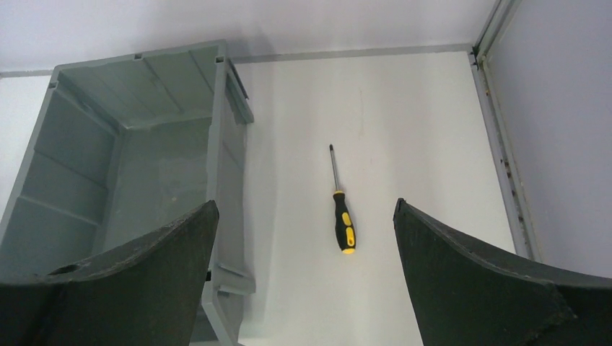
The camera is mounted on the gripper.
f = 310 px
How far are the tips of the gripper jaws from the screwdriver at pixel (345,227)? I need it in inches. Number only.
13.5
